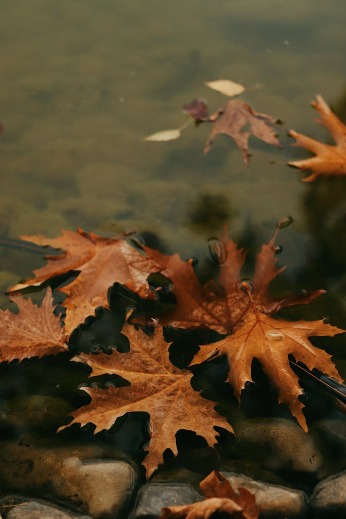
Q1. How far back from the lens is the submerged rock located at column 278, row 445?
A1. Close to 0.616m.

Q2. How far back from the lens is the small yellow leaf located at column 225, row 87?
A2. Close to 0.968m.

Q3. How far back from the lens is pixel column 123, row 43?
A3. Close to 1.042m.

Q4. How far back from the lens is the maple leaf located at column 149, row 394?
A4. Close to 0.633m.

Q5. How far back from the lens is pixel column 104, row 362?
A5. Close to 0.651m.

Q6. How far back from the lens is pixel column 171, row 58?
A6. Close to 1.013m.

